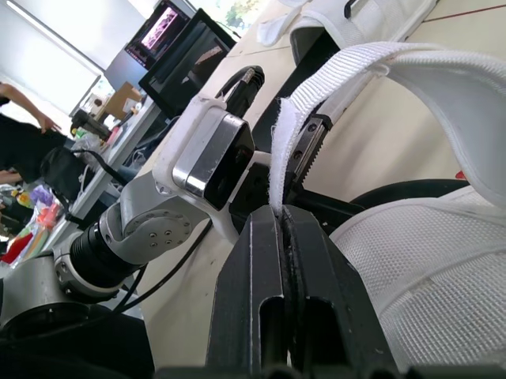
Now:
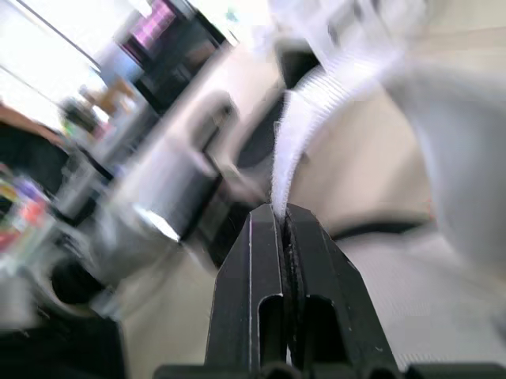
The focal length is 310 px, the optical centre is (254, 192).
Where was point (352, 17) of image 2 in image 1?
out of view
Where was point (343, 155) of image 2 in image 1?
[360, 130]
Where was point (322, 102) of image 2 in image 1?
moved
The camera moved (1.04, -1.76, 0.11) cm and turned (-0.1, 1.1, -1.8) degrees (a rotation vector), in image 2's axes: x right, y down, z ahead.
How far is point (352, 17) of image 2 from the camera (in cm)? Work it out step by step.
Same point in image 1: out of view, so can't triangulate
Depth by eye ≈ 24.5 cm
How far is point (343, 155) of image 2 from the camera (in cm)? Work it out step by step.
Same point in image 1: (360, 130)
Lens distortion: small
Corrected for the turn = (360, 130) rotated by (0.1, -1.1, 1.8) degrees = (355, 133)
Shift in y = 133 − 155 = -22 px
Pixels from centre = 133 − 192 = -59 px
Depth = (focal length × move down − pixels from centre × move ahead) ÷ shift = (310 × (-1.76) − (-59) × 0.11) ÷ (-22) = (-545.6 − (-6.49)) ÷ (-22) = -539.11 ÷ (-22) = 24.5 cm
